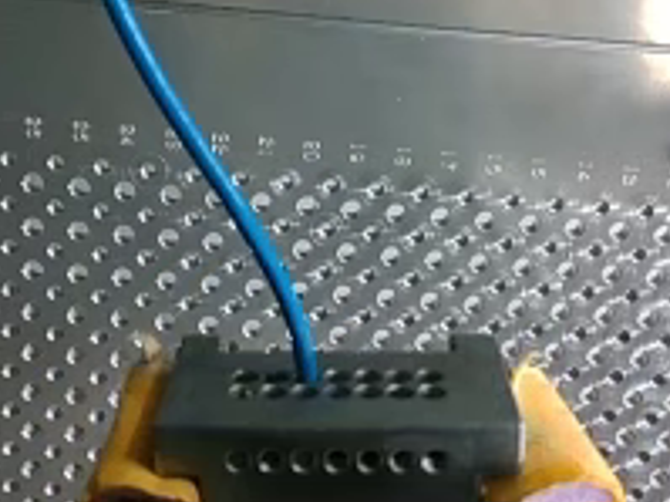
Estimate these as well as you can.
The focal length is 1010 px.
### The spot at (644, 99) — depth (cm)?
I'd estimate 43.5 cm.

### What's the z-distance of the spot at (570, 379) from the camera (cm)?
The spot at (570, 379) sits about 47.5 cm away.

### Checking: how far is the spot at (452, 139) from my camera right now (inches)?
I'd estimate 17.3 in.

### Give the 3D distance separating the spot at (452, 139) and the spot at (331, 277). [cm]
My estimate is 8.2 cm.

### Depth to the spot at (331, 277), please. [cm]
I'd say 45.7 cm.

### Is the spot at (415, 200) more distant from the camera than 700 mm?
No

